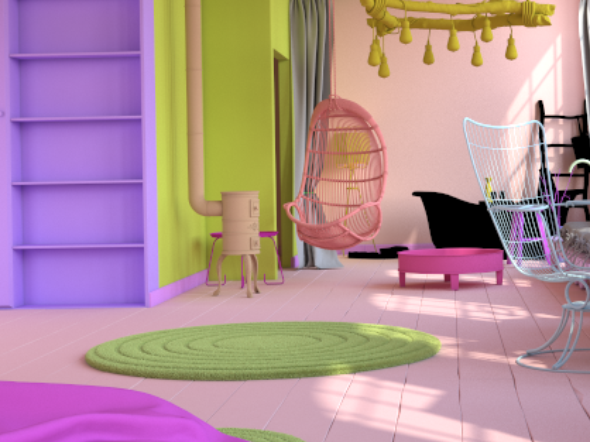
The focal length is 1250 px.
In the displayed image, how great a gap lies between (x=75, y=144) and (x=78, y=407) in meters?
6.61

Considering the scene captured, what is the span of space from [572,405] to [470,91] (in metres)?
9.60

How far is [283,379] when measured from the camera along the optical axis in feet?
19.5

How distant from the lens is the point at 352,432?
4700mm

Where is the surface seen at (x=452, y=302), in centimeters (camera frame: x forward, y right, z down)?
(906, 114, 59)

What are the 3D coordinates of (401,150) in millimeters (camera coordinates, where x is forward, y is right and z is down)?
(14479, 1241, -821)

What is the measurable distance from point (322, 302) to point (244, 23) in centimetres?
321

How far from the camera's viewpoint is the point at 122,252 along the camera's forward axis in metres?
9.57

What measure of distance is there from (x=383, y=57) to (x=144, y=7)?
212 centimetres

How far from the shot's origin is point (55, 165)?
961cm

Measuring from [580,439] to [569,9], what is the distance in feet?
34.4

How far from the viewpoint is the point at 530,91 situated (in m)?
14.3

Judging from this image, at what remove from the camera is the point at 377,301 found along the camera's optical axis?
930 cm

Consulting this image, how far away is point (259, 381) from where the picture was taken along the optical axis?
5.89 meters

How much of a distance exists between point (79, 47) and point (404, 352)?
4333 millimetres

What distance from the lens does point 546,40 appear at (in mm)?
14220

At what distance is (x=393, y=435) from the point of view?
4.63 m

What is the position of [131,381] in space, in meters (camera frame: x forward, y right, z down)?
(6.00, -0.76, 0.75)
